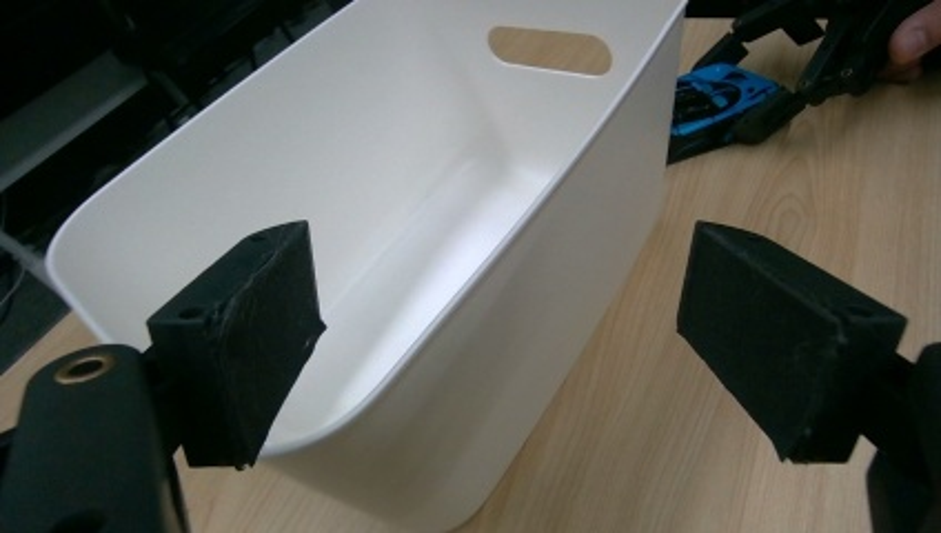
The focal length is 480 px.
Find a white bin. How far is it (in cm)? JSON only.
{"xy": [464, 165], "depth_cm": 37.0}
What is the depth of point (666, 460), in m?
0.226
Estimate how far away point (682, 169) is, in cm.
33.1
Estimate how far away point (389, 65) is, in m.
0.315
